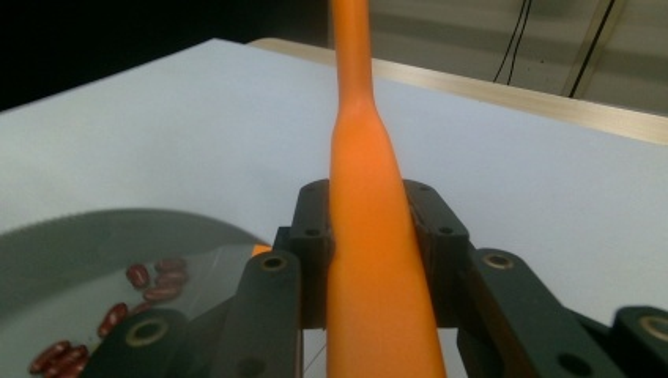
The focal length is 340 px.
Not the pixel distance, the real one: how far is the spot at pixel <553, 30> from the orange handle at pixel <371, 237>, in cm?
134.7 cm.
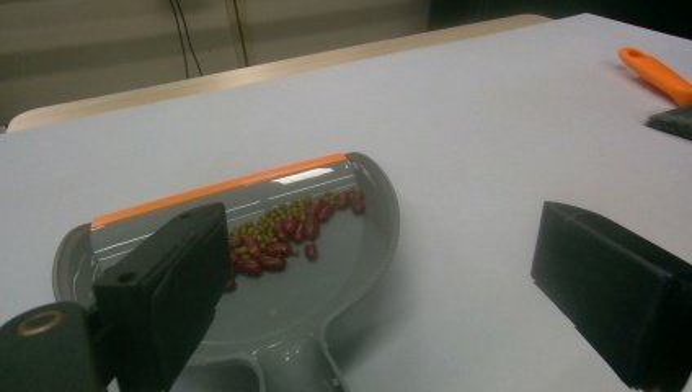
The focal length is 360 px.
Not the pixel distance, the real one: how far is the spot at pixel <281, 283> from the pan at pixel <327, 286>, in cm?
2.5 cm.
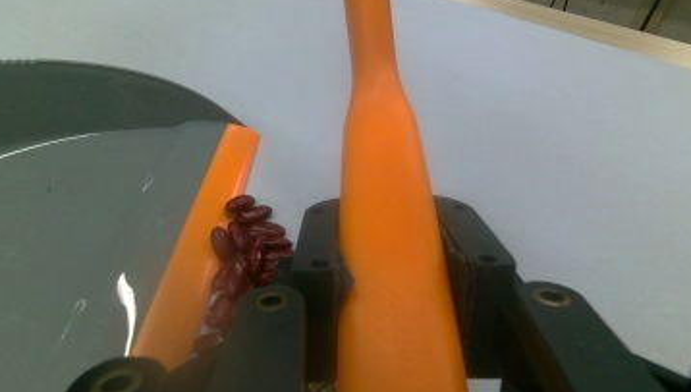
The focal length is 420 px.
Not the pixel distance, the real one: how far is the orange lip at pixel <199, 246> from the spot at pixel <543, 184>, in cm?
15.6 cm.
